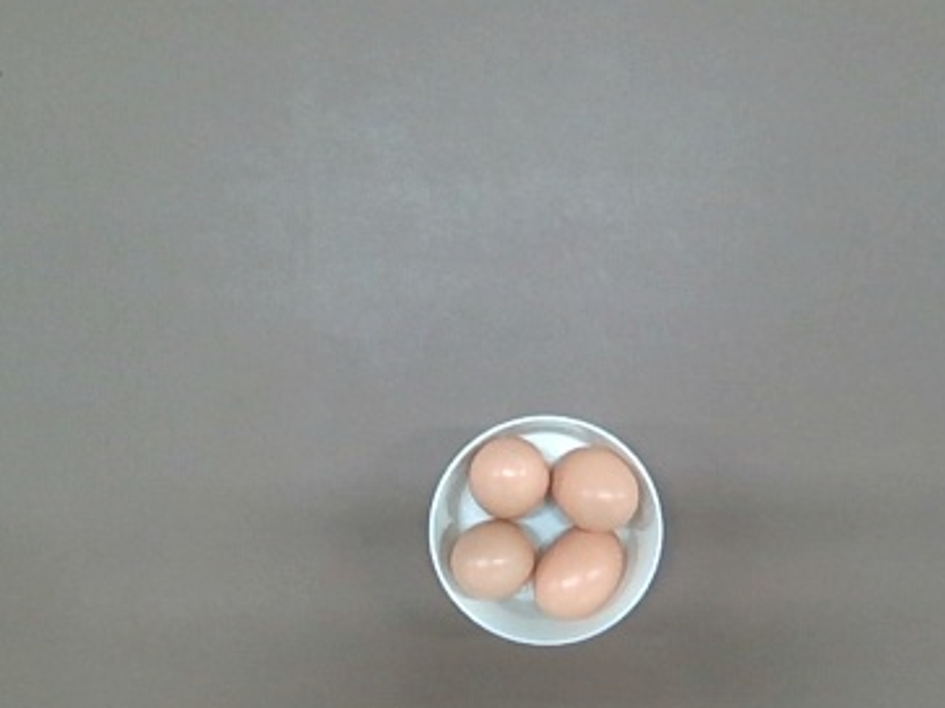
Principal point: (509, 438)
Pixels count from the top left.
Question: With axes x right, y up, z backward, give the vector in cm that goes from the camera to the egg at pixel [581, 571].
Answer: 3.8, -6.8, -52.1

